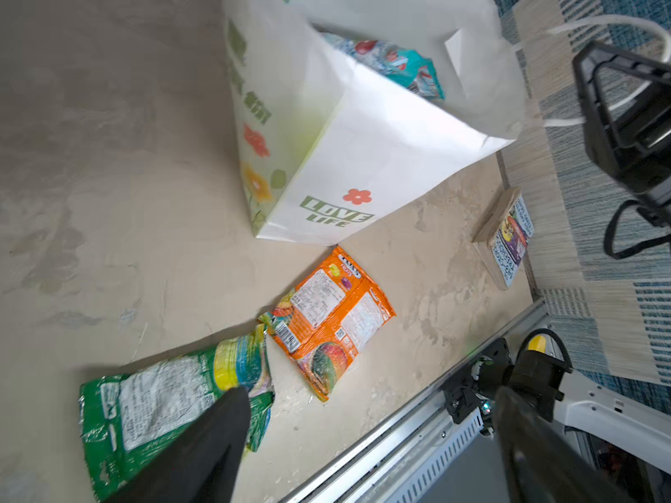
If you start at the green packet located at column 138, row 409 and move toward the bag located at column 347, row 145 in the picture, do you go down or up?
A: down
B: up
B: up
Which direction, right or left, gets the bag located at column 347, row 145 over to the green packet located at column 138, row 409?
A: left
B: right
A: left
